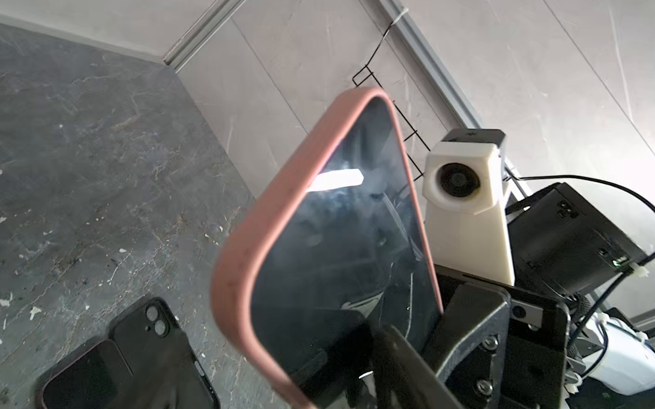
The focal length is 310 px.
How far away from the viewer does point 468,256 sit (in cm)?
18.1

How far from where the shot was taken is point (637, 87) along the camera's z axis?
24.35 inches

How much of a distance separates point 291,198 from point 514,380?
0.178m

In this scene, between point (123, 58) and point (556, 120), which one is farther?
point (556, 120)

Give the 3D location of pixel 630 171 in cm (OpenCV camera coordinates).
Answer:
(53.8, -6.2, 65.0)

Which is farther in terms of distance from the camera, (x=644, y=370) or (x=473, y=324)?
(x=644, y=370)

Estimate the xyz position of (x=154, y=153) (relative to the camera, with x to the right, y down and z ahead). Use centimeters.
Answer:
(-29.4, -8.1, 48.4)

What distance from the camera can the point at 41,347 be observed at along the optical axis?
24.5 cm

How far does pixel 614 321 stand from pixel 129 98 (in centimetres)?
70.8

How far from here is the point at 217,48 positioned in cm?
72.0

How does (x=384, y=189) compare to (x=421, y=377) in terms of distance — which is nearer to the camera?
(x=421, y=377)

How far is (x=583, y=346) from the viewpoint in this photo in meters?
0.354

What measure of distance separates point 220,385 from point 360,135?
418 mm

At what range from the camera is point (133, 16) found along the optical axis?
0.529 meters

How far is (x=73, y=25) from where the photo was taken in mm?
450

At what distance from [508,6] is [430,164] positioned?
622 mm

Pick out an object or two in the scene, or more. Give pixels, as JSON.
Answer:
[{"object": "pink phone case", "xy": [247, 244]}]

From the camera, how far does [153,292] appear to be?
368mm
